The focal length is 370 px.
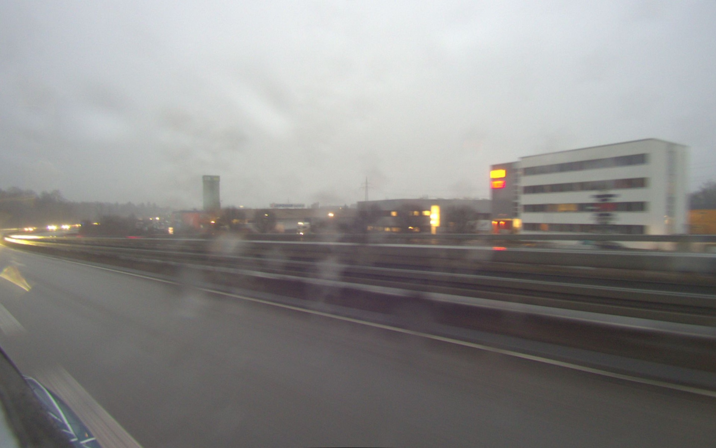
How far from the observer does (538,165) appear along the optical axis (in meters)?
66.2

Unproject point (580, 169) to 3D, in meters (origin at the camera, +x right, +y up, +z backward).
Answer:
(36.98, 8.41, -60.46)

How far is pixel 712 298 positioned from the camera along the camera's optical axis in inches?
156

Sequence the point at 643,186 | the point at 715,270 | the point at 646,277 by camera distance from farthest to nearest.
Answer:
the point at 643,186, the point at 646,277, the point at 715,270

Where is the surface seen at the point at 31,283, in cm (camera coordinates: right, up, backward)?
(-946, -173, -1098)

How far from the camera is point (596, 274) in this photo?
16.7 feet

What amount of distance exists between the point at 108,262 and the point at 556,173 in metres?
66.1

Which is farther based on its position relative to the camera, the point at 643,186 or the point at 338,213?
the point at 643,186

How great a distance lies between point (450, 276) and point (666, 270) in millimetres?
2673

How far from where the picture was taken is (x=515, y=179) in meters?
75.1

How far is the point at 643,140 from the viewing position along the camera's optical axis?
5263cm

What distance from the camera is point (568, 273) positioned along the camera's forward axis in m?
5.14

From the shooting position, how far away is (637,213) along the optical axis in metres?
53.5

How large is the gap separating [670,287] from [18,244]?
50338 mm

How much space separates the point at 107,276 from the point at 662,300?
14.5m

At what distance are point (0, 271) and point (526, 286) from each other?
1912cm

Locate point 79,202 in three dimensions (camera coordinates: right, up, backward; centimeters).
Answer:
(-3691, 266, -5039)

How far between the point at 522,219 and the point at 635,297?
70549mm

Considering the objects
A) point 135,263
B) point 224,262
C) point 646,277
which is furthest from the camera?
point 135,263

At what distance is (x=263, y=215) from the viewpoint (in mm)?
76689

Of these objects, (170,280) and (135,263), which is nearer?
(170,280)

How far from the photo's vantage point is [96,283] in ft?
35.3
